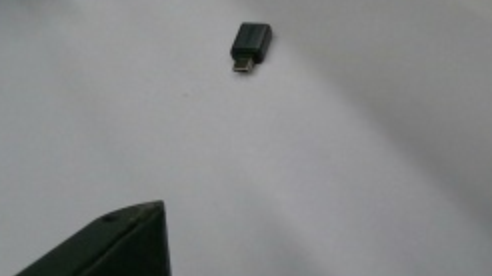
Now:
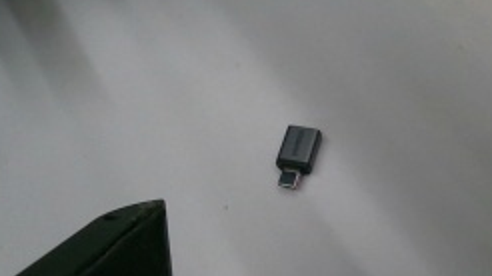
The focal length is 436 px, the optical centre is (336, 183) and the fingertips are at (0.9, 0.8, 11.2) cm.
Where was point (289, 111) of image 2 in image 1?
[242, 15]
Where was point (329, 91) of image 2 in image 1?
[278, 0]
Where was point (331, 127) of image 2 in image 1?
[280, 26]
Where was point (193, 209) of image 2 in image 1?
[155, 99]
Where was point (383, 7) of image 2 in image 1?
out of view
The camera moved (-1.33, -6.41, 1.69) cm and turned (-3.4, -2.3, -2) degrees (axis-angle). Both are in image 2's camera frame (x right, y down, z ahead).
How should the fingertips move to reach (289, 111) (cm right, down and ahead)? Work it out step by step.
In image 1: (242, 15)
Lens distortion: small
Corrected for the turn = (242, 15) rotated by (3.4, 2.3, 2) degrees = (264, -17)
Parallax in y = -17 - 111 = -128 px
Pixels from centre = -17 - 183 = -200 px
Depth = (focal length * move down - pixels from centre * move ahead) / parallax = (436 * (-6.41) - (-200) * 1.69) / (-128) = (-2794.76 - (-338)) / (-128) = -2456.76 / (-128) = 19.2 cm
Right of the camera = (x - centre x) * depth / focal length = (289 - 336) * 19.2 / 436 = -2.1 cm
Down from the camera = (y - centre y) * depth / focal length = (111 - 183) * 19.2 / 436 = -3.2 cm
Offset = (right, down, depth) - fingertips = (-2.1, -3.2, 19.2) - (0.9, 0.8, 11.2) = (-3.0, -4.0, 8.0) cm
Between the fingers? no
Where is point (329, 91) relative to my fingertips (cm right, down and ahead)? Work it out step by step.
In image 1: (278, 0)
Lens distortion: small
Corrected for the turn = (278, 0) rotated by (3.4, 2.3, 2) degrees = (301, -32)
Parallax in y = -32 - 91 = -123 px
Pixels from centre = -32 - 183 = -215 px
Depth = (focal length * move down - pixels from centre * move ahead) / parallax = (436 * (-6.41) - (-215) * 1.69) / (-123) = (-2794.76 - (-363.35)) / (-123) = -2431.41 / (-123) = 19.8 cm
Right of the camera = (x - centre x) * depth / focal length = (329 - 336) * 19.8 / 436 = -0.3 cm
Down from the camera = (y - centre y) * depth / focal length = (91 - 183) * 19.8 / 436 = -4.2 cm
Offset = (right, down, depth) - fingertips = (-0.3, -4.2, 19.8) - (0.9, 0.8, 11.2) = (-1.2, -5.0, 8.6) cm
Between the fingers? no
